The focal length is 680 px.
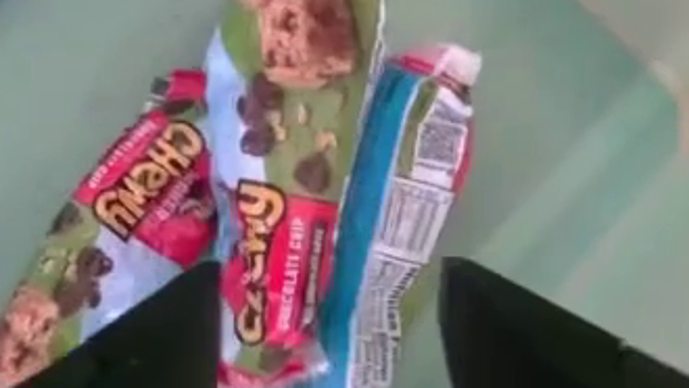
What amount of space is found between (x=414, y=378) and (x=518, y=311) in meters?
0.107

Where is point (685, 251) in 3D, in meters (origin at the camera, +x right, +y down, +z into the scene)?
(0.094, 0.016, 0.198)

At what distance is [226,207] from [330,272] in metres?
0.027

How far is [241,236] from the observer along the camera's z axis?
0.143 m

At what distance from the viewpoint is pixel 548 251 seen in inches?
7.58

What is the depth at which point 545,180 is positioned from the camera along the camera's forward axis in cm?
19.3

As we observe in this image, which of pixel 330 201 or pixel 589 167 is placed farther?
pixel 589 167

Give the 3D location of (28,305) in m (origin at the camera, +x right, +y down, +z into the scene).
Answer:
(-0.075, 0.027, 0.154)

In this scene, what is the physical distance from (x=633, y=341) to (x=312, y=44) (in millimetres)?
123

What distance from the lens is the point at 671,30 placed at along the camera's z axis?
199 millimetres

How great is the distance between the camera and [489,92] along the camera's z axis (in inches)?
7.52

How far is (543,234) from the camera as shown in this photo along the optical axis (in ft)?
0.632

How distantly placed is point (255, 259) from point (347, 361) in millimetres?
34

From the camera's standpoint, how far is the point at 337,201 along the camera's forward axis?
146mm

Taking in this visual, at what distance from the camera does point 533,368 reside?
0.075 metres

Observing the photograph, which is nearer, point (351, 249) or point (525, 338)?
point (525, 338)

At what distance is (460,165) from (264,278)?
0.056m

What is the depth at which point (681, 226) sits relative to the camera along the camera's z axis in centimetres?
19.8

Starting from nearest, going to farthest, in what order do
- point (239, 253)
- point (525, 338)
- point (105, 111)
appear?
point (525, 338), point (239, 253), point (105, 111)

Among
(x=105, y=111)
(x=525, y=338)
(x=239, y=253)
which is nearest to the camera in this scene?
(x=525, y=338)

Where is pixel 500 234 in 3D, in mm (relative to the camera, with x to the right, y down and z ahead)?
(42, 11, 191)

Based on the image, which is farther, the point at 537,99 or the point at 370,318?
the point at 537,99

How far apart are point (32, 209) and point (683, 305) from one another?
7.10 inches
